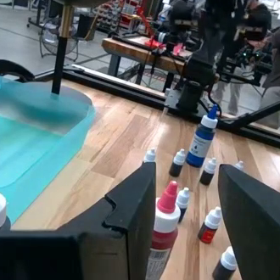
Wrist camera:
### Could you tell me how far to the left or right the taller blue bottle near [205, 140] is from the fingers?
58 mm to the right

### Forward gap along the gripper's axis between gripper tips and the taller blue bottle near [205, 140]?
368 mm

